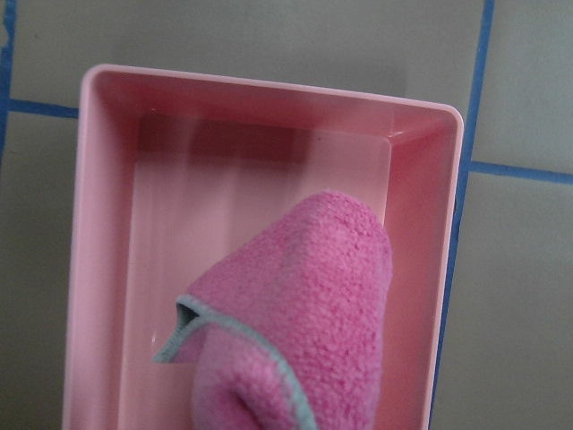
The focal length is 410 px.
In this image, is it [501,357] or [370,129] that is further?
[501,357]

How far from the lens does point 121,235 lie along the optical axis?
33.4cm

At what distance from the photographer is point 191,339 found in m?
0.174

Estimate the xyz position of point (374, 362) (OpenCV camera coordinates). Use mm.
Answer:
(32, 54, 151)

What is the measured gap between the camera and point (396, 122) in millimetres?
329

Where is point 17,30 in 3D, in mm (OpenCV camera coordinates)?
(-219, -149, 334)

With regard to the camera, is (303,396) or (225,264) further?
(225,264)

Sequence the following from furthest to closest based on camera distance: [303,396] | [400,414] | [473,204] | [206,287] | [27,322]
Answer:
1. [473,204]
2. [27,322]
3. [400,414]
4. [206,287]
5. [303,396]

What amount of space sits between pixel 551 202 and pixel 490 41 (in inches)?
6.60

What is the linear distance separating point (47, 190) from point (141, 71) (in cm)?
15.9

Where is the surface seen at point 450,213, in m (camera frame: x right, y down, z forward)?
(0.113, 0.000, 0.287)

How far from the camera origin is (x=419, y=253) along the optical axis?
1.048 ft

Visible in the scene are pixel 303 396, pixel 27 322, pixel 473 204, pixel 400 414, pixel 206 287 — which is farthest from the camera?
pixel 473 204

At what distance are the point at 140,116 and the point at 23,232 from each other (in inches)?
5.39

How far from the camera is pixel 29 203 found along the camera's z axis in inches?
13.56

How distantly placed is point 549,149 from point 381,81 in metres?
0.181

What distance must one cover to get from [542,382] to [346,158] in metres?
0.307

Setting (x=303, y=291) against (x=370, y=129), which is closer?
(x=303, y=291)

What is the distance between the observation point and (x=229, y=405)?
137 millimetres

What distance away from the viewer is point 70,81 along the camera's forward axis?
341mm

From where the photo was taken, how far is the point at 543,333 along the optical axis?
416 mm

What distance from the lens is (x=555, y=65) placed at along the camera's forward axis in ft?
1.303

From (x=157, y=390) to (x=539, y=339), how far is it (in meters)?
0.374
